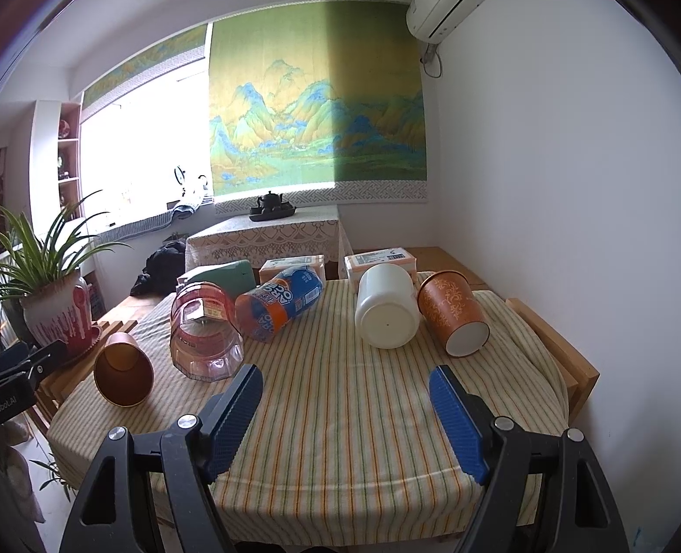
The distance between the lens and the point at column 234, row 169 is one hundred sixty-four centimetres.
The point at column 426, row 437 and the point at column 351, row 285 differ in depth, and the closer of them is the point at column 426, row 437.
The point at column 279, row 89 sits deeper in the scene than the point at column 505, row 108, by sixty-four centimetres.
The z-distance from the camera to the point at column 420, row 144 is one hundred sixty centimetres.
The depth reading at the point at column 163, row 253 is one hundred twenty-nine centimetres.
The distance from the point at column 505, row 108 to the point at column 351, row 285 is one hundred six centimetres.
